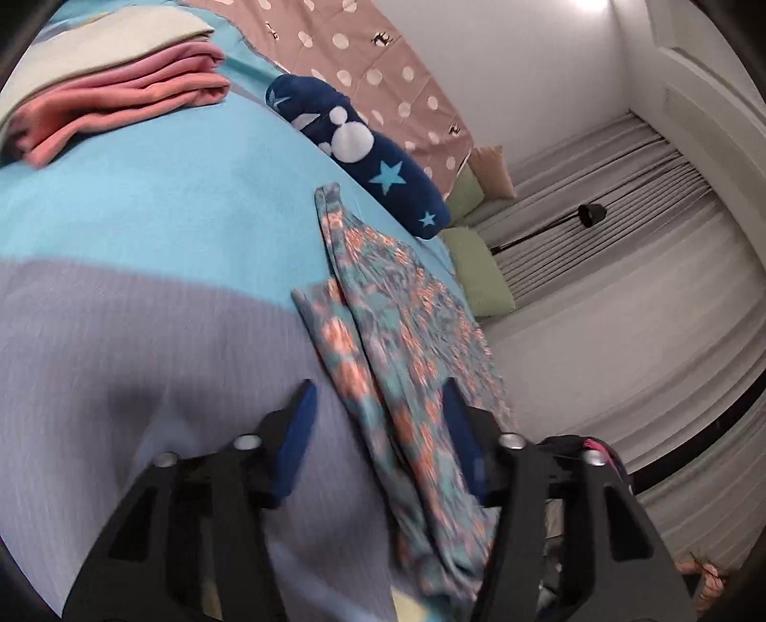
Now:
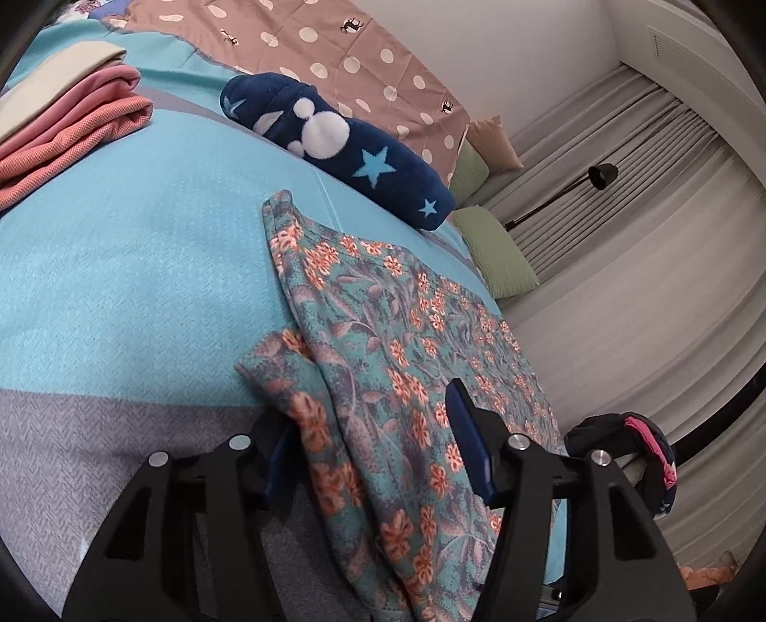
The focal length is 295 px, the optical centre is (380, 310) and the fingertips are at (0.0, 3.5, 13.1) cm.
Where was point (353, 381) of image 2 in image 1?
[375, 321]
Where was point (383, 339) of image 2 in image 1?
[398, 302]
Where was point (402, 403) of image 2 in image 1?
[407, 346]
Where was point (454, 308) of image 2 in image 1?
[440, 302]
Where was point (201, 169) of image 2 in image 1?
[272, 150]
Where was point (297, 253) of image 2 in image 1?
[342, 232]
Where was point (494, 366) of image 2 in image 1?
[468, 357]
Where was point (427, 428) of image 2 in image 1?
[424, 373]
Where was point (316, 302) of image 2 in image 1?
[353, 267]
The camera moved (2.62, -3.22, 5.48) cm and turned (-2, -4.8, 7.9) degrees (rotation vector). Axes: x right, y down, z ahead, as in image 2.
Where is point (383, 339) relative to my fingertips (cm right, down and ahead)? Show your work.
Same point in image 1: (398, 302)
Lens distortion: small
With the camera's turn undone = (398, 302) rotated by (2, 4.8, -7.9) degrees = (421, 287)
Parallax in y = 287 - 339 = -52 px
Pixels from centre = 287 - 310 = -23 px
Depth = (focal length * move down - pixels from centre * move ahead) / parallax = (295 * (-3.22) - (-23) * 5.48) / (-52) = (-949.9 - (-126.04)) / (-52) = -823.86 / (-52) = 15.8 cm
Right of the camera = (x - centre x) * depth / focal length = (383 - 380) * 15.8 / 295 = 0.2 cm
Down from the camera = (y - centre y) * depth / focal length = (339 - 310) * 15.8 / 295 = 1.6 cm
Offset = (right, down, depth) - fingertips = (0.2, 1.6, 15.8) - (0.0, 3.5, 13.1) = (0.2, -1.9, 2.7) cm
Between the fingers? no
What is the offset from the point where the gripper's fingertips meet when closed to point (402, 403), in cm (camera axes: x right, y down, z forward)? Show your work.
Same point in image 1: (407, 346)
Lens distortion: small
With the camera's turn undone = (407, 346) rotated by (2, 4.8, -7.9) degrees = (436, 330)
Parallax in y = 330 - 403 = -73 px
Pixels from centre = 330 - 310 = 20 px
Depth = (focal length * move down - pixels from centre * move ahead) / parallax = (295 * (-3.22) - 20 * 5.48) / (-73) = (-949.9 - 109.6) / (-73) = -1059.5 / (-73) = 14.5 cm
Right of the camera = (x - centre x) * depth / focal length = (402 - 380) * 14.5 / 295 = 1.1 cm
Down from the camera = (y - centre y) * depth / focal length = (403 - 310) * 14.5 / 295 = 4.6 cm
Offset = (right, down, depth) - fingertips = (1.1, 4.6, 14.5) - (0.0, 3.5, 13.1) = (1.1, 1.1, 1.4) cm
Between the fingers? maybe
